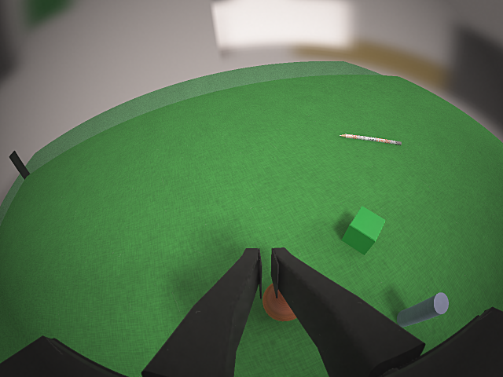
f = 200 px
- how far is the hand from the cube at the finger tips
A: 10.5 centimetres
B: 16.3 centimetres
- A
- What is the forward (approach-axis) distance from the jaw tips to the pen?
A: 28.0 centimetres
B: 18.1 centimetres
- B
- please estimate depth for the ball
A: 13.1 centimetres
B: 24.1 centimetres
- A
